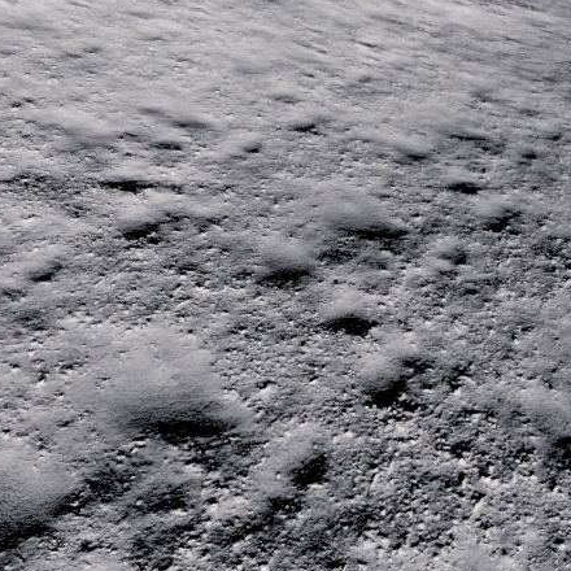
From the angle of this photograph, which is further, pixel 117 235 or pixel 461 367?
pixel 117 235

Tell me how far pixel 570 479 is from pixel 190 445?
4159mm

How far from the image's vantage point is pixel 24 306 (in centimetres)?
518

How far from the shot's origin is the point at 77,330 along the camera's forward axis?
5.01 m

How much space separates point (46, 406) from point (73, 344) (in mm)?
776

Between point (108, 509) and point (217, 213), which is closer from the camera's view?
point (108, 509)

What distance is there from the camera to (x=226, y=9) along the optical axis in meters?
11.3

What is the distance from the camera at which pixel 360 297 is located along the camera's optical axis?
5.72 meters

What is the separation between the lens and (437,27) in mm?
12898

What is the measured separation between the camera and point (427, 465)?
420 cm

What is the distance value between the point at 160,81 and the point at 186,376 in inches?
260

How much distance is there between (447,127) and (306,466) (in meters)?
8.00

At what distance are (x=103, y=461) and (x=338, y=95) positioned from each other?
8612mm

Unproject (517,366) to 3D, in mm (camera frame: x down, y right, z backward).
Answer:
(1068, 3038, -5139)

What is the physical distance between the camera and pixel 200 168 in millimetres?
7332

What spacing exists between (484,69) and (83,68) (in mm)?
9690

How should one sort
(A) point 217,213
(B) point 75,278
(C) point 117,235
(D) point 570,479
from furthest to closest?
(A) point 217,213 → (C) point 117,235 → (B) point 75,278 → (D) point 570,479

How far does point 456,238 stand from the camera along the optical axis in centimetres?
677

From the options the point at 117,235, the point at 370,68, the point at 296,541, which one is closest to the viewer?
the point at 296,541

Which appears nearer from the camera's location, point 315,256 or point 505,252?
point 315,256

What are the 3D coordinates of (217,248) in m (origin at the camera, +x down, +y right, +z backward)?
(-0.49, -0.95, -6.12)

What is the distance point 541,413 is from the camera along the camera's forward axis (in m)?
4.71

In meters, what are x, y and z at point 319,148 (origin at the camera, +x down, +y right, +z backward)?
(-2.53, 0.69, -8.12)
